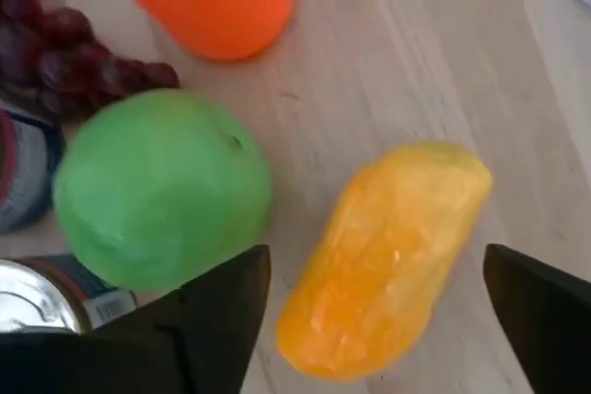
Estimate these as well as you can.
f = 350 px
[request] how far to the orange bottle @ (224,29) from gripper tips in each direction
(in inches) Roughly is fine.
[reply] left: 3, up: 3, forward: 3
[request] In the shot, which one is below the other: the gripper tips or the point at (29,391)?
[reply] the point at (29,391)
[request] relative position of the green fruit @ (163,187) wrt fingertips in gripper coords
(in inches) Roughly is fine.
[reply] left: 3, up: 1, forward: 1
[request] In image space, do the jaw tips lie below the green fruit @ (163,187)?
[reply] yes
